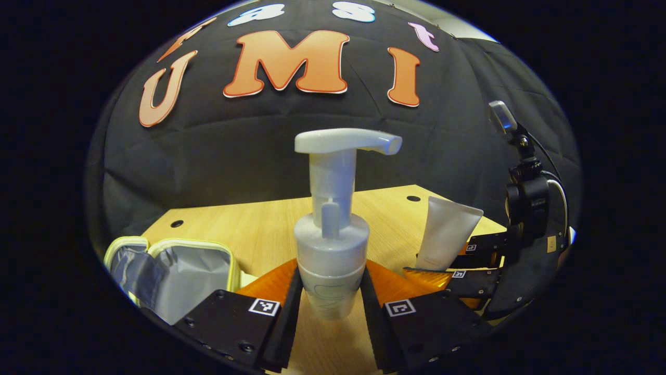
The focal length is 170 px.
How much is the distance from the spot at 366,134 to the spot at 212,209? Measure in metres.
0.625
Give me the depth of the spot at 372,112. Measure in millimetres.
493
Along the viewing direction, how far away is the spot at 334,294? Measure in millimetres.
98
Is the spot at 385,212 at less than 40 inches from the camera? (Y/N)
Y
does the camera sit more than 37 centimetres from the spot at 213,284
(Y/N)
N
